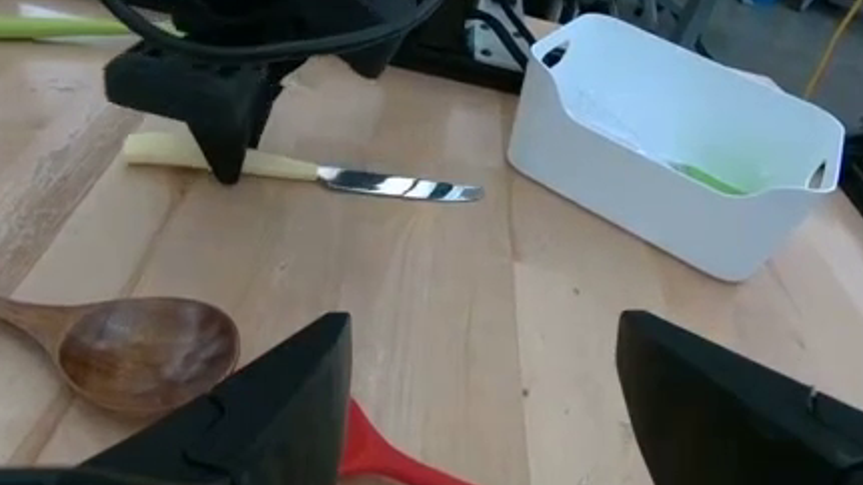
In which direction and by how much should the end effector translate sideways to align with the wooden spoon @ (143, 351)?
1) right: 12.1 centimeters
2) left: 12.1 centimeters
Answer: 2
Say whether the white bin @ (637, 109) is less than 27 centimeters from the pincer tips.
1) Yes
2) No
Answer: 2
State the lateral offset of the knife @ (151, 149) with respect to the gripper tips.
1) right: 17.0 centimeters
2) left: 17.0 centimeters
Answer: 2
How far must I push the gripper forward so the fingertips line up with the knife @ (151, 149)?
1) 50.0 centimeters
2) 27.5 centimeters
Answer: 2
